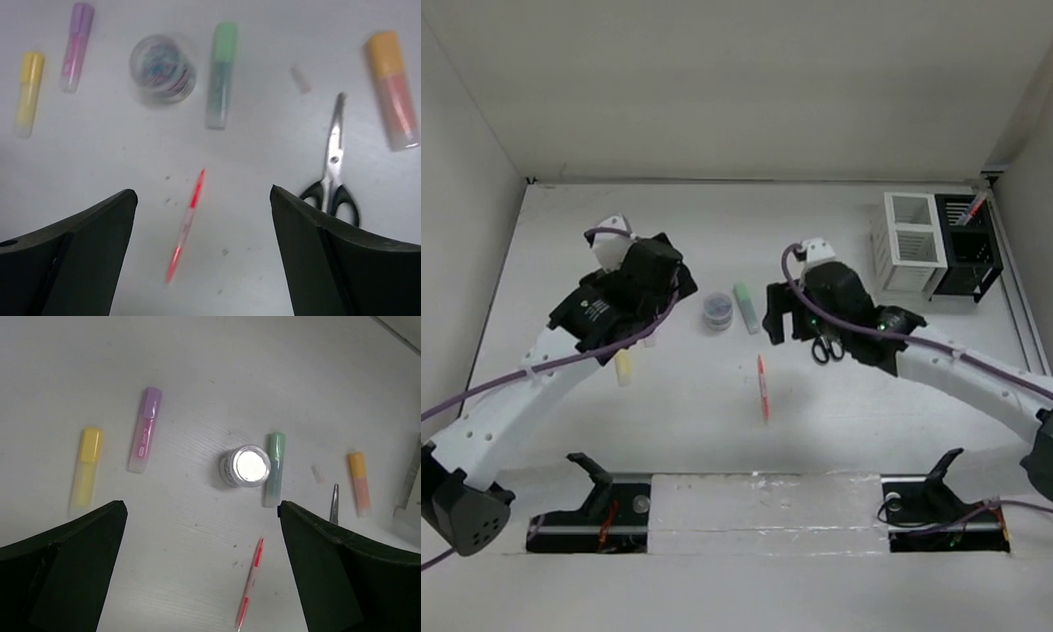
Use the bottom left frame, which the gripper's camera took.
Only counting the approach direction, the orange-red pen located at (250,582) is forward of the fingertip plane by 4.3 centimetres.
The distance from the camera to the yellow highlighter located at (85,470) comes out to 32.4 centimetres.
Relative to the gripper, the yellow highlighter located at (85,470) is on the left.
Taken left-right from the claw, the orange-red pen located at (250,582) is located 6.5 centimetres right.
